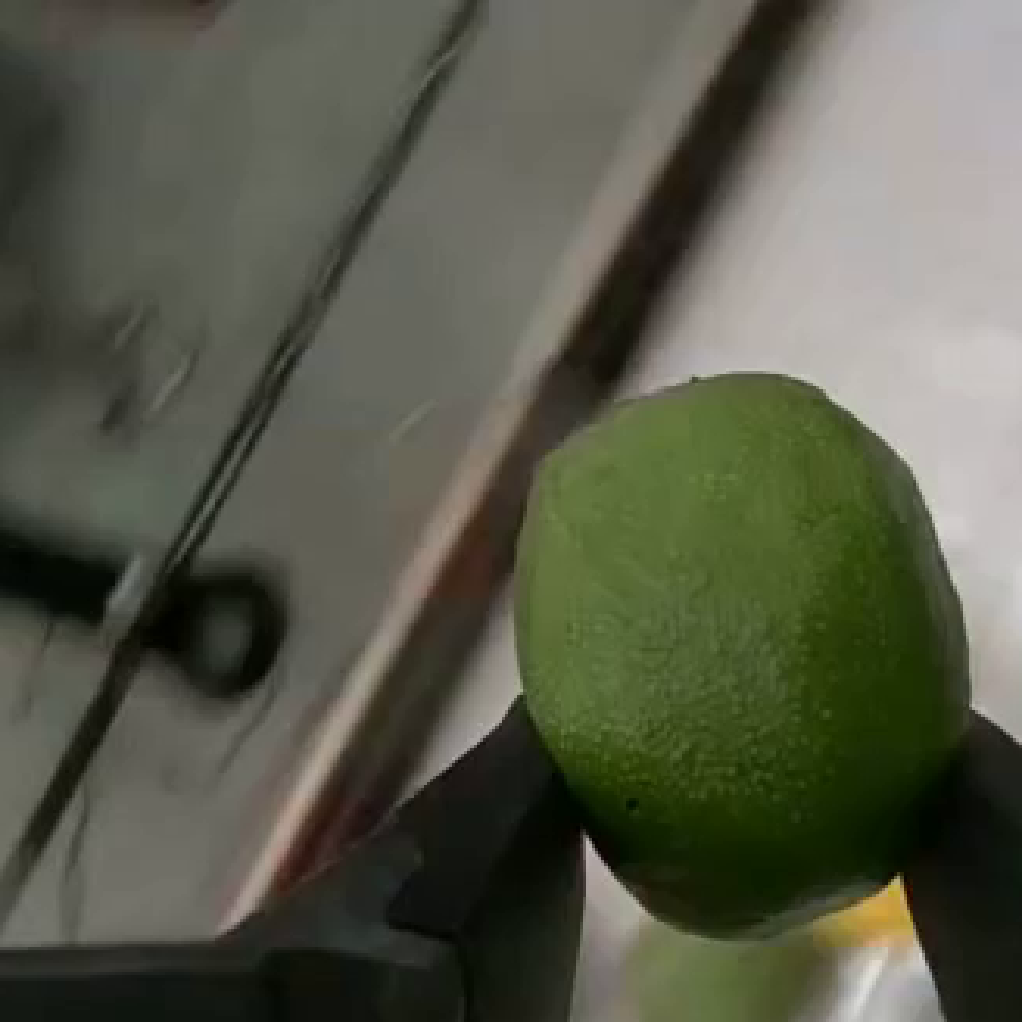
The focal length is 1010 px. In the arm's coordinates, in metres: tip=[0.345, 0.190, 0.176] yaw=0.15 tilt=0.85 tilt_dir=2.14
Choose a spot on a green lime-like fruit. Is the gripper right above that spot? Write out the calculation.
Green lime-like fruit: at (740, 652)
Going straight down, the gripper lands at: (741, 747)
Gap right in the image ~ 0.009 m
Gap up in the image ~ 0.002 m
Image right, in the arm's axes = (cos(yaw), sin(yaw)) = (cos(0.15), sin(0.15)) = (0.989, 0.149)
Image up, in the arm's axes = (-sin(yaw), cos(yaw)) = (-0.149, 0.989)
Move = gap right * image right + gap up * image up = 0.009 * (0.989, 0.149) + 0.002 * (-0.149, 0.989) = (0.009, 0.003) m
Goal = tip + move = (0.345, 0.190) + (0.009, 0.003) = (0.354, 0.193) m
Distance to move = sqrt(0.009**2 + 0.003**2) = 0.009 m
Lined up (within 0.02 m)? 0.009 < 0.02, so yes
